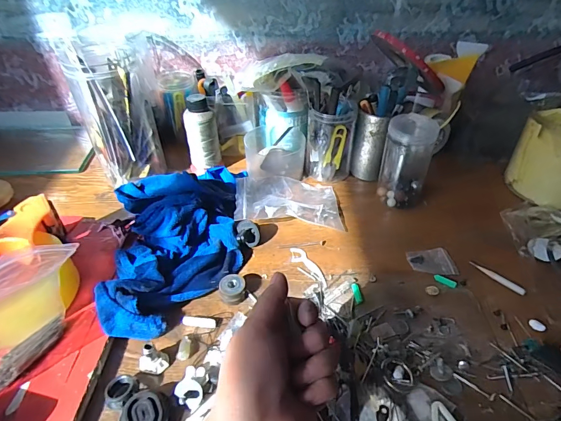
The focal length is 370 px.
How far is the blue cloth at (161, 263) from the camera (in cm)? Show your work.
Opposite edges: (156, 175), (156, 338)
Actual size ≈ 20.5 cm
Size in pixels = 338 - 175 = 163 px
Distance = focal length * actual size / size in pixels = 370 * 20.5 / 163 = 46.5 cm
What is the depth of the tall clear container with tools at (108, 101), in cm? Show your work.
Opposite edges: (76, 33), (135, 179)
Actual size ≈ 24.0 cm
Size in pixels = sqrt((135 - 76)^2 + (179 - 33)^2) = 157 px
Distance = focal length * actual size / size in pixels = 370 * 24.0 / 157 = 56.6 cm
